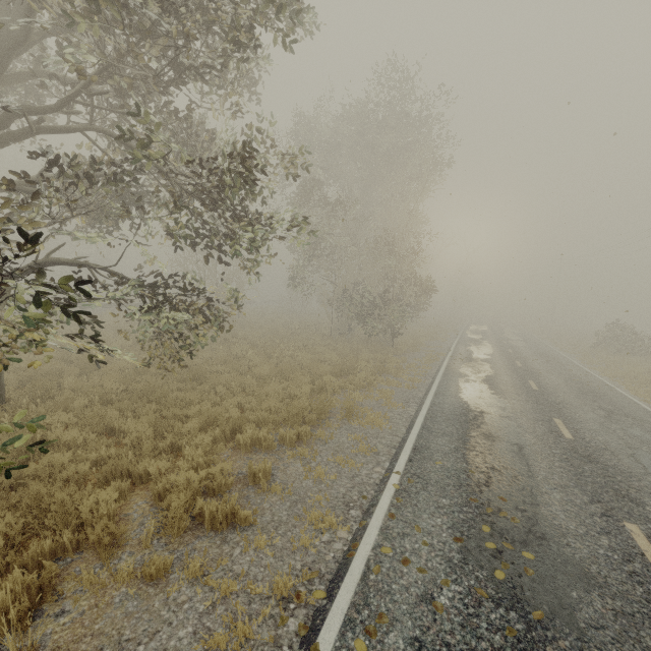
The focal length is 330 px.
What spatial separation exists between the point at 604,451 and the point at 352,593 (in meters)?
7.51

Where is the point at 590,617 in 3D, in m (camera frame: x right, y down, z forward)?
(2.90, 3.20, 3.57)

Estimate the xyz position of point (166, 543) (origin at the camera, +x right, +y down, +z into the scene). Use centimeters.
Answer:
(-218, 299, 446)

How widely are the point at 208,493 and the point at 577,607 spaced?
522 cm

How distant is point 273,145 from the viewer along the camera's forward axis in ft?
24.3

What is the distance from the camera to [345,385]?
38.8 ft

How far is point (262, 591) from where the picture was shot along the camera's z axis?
3.88m

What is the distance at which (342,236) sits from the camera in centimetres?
2105

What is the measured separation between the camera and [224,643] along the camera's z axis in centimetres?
323

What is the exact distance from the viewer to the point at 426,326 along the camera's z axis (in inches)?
1314

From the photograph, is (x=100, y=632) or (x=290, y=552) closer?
(x=100, y=632)

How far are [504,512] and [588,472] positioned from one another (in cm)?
290

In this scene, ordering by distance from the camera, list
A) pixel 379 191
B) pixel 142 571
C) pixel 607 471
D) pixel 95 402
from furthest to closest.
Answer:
pixel 379 191 > pixel 95 402 > pixel 607 471 > pixel 142 571

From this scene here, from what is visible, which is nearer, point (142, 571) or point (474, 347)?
point (142, 571)

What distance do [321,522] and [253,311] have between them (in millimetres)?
32928

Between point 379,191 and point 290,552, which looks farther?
point 379,191

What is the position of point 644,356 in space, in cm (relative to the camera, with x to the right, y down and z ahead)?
(2331, 227, 2380)

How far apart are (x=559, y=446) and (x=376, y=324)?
1219 cm

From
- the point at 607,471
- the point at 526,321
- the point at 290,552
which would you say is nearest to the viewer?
the point at 290,552

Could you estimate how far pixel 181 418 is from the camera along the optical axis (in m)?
8.09

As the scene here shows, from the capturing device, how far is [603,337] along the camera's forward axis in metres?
27.5

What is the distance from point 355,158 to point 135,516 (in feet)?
73.3
